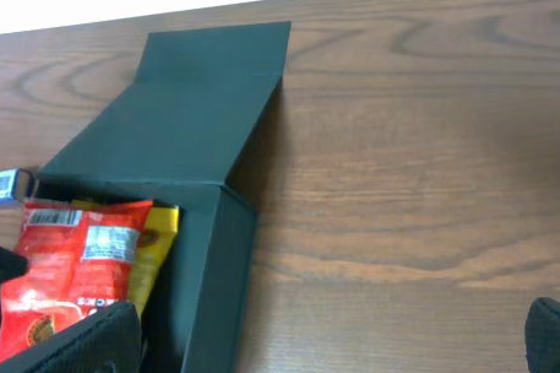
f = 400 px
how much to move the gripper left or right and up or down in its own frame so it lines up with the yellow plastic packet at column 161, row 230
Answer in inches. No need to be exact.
7 inches to the left, then 5 inches down
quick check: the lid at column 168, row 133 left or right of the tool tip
Left
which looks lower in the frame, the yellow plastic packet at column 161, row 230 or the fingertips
The fingertips
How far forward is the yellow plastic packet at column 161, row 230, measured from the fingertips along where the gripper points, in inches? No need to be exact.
11 inches
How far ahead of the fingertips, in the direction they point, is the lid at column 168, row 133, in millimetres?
309 millimetres
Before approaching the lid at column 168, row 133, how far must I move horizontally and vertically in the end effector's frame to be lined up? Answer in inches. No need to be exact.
6 inches to the left, then 2 inches down
